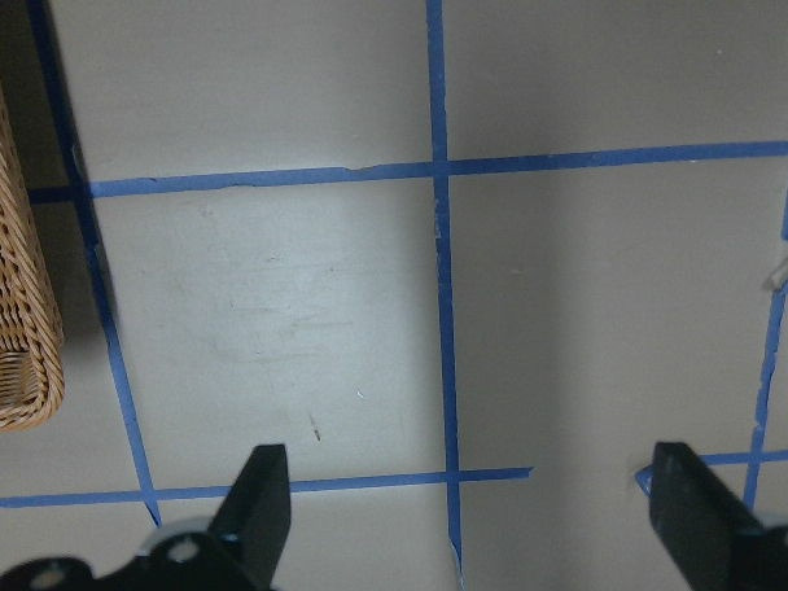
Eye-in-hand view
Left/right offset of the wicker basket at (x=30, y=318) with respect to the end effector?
Left by 24.7 cm.
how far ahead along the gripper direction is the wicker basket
19.1 cm.
